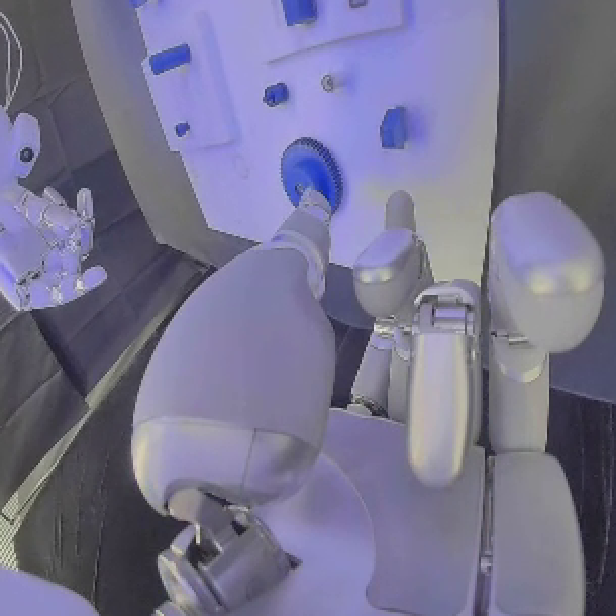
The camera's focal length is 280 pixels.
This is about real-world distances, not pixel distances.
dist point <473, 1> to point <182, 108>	29.2 centimetres
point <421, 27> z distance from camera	10.8 centimetres
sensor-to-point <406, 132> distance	15.1 centimetres
